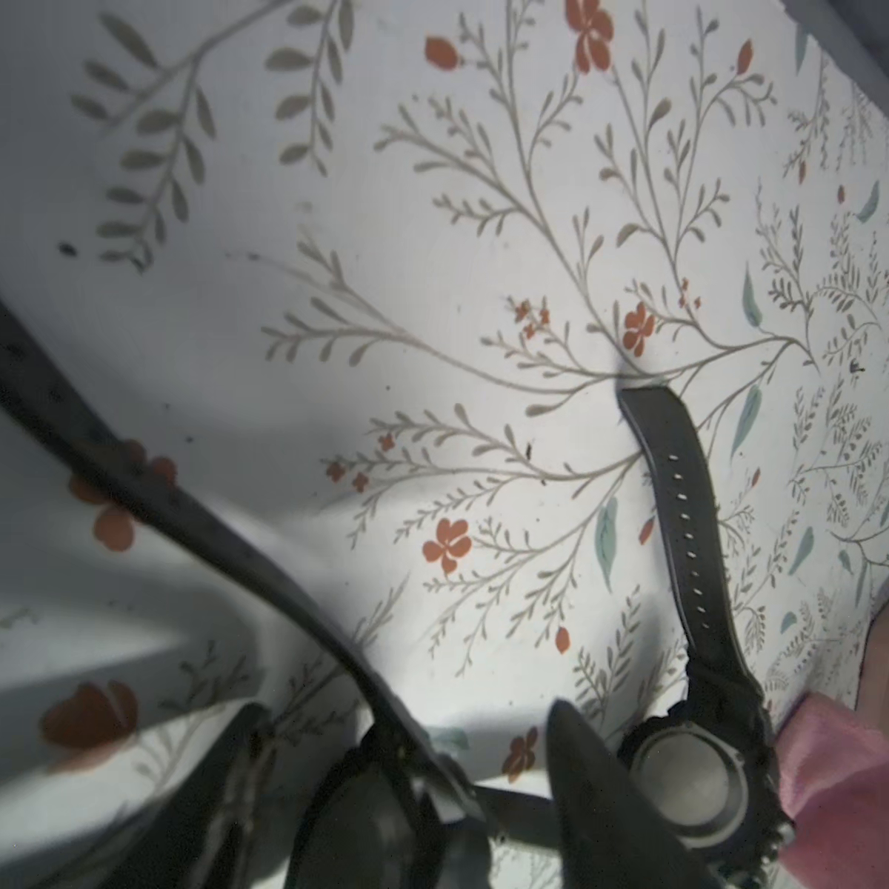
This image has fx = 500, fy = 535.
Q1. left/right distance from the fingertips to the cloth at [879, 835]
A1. 26.9 cm to the right

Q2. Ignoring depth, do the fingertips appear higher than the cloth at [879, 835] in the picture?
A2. yes

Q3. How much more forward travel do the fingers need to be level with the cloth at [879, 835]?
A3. 9.4 cm

